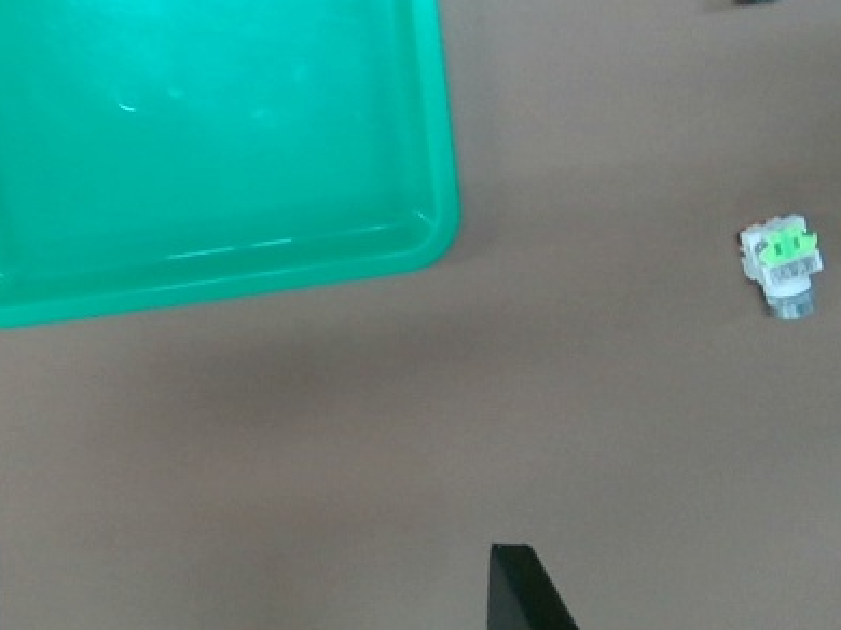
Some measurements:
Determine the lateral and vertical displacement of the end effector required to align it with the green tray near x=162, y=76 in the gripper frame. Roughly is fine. 8 cm left, 14 cm up
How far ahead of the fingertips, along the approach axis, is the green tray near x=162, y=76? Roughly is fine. 38 cm
